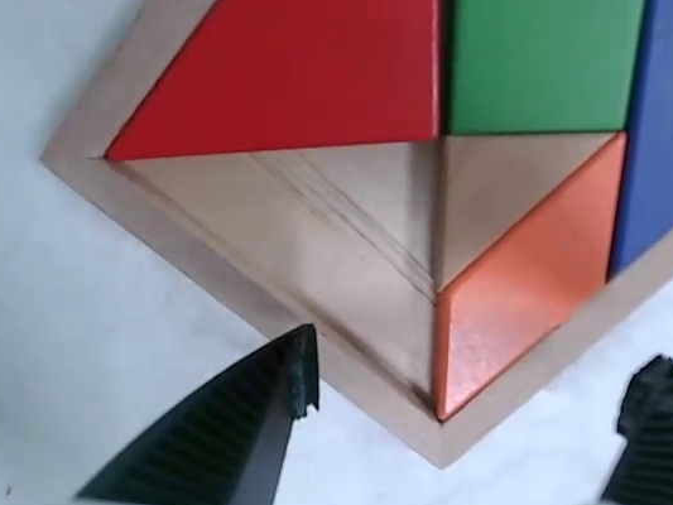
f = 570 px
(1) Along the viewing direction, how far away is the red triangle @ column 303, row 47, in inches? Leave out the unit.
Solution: 4.5
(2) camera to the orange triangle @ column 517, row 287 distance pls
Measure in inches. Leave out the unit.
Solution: 5.1
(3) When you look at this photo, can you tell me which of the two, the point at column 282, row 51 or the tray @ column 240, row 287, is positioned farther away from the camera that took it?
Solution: tray @ column 240, row 287
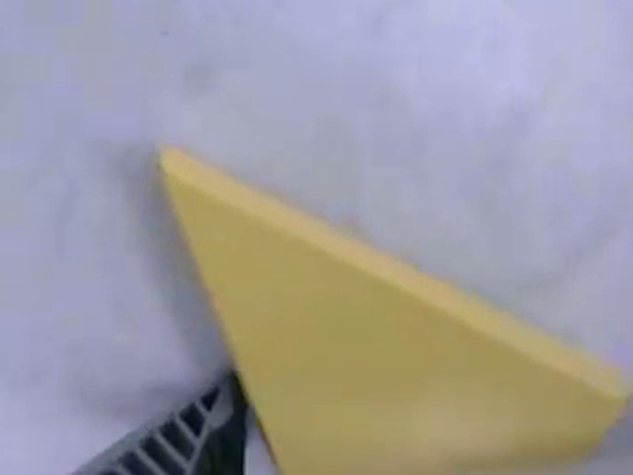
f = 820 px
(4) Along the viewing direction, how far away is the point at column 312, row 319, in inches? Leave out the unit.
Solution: 4.5
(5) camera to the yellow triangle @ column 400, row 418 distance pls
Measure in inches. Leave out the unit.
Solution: 4.8
